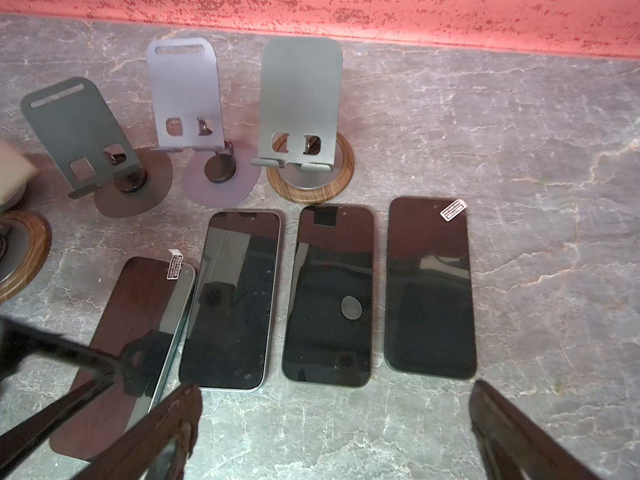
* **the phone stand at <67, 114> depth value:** 234 mm
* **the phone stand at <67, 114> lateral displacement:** 216 mm to the left
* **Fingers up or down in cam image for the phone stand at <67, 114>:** up
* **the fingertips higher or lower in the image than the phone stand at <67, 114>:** lower
